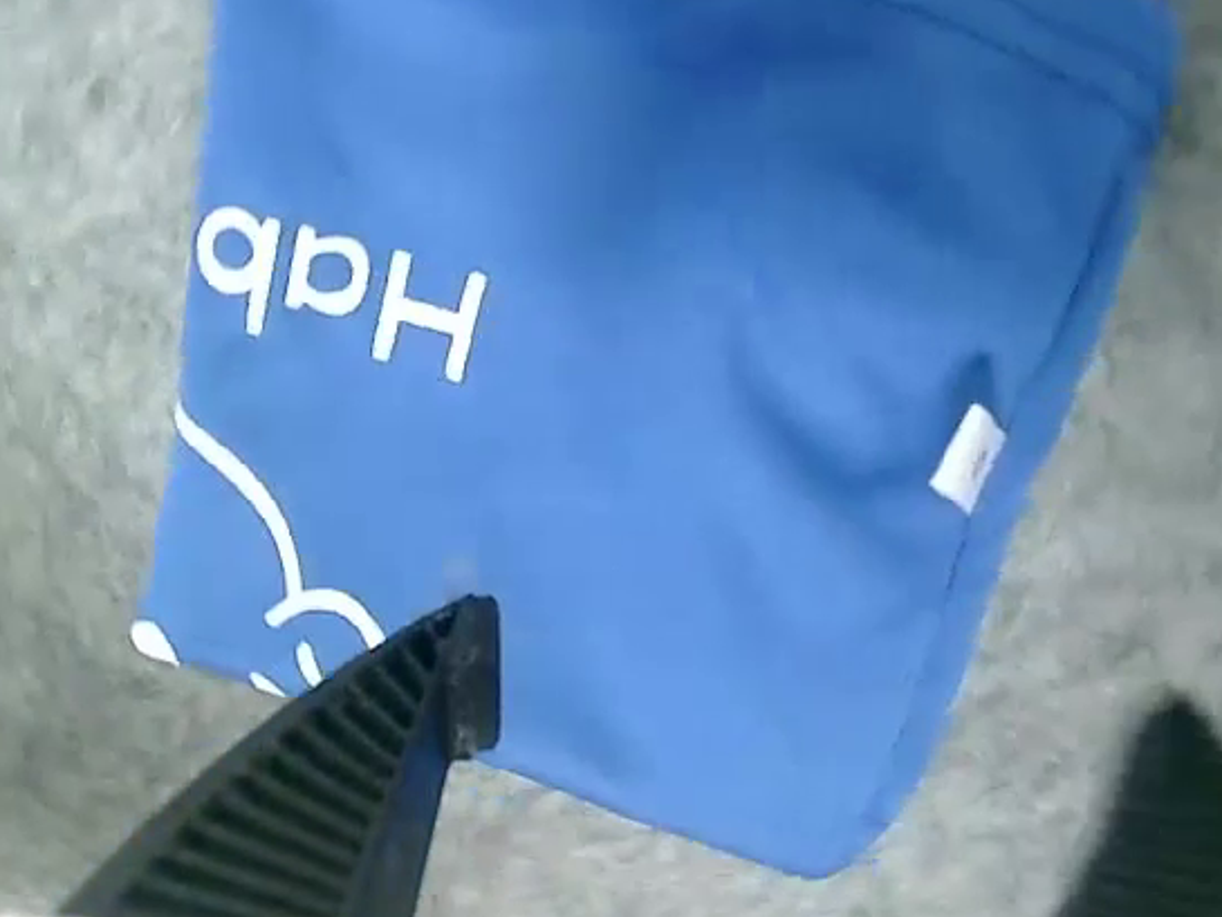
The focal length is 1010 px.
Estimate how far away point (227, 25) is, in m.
0.18
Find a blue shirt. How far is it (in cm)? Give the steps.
Pixel: (729, 261)
Opposite edges: (188, 306), (1065, 414)
Span in the image = √((1065 − 188)² + (414 − 306)²) = 884 px
Physical span ≈ 16.6 cm
Depth = focal length × physical span / span in the image = 1010 × 16.6 / 884 = 19.0 cm
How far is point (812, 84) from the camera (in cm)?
17.2
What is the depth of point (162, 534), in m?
0.21
